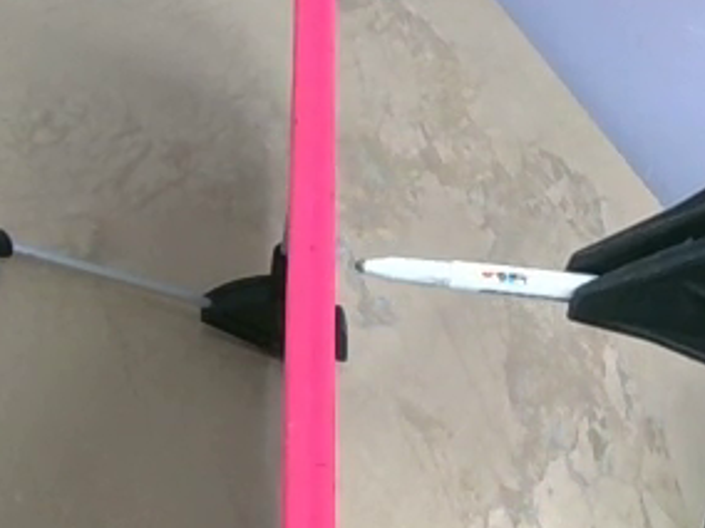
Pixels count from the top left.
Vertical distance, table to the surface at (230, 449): 0.0 inches.
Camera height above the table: 13.3 inches.
